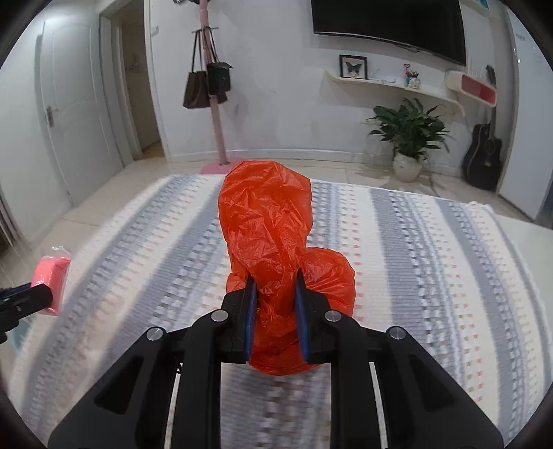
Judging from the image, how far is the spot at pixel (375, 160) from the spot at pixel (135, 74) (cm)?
306.8 centimeters.
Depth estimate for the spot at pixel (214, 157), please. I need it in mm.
1592 millimeters.
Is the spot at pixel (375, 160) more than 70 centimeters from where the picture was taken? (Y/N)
Y.
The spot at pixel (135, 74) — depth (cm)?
183.5 centimeters.
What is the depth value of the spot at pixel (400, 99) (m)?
1.050 meters.
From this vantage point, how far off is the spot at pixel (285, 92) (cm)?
121.1 centimeters.
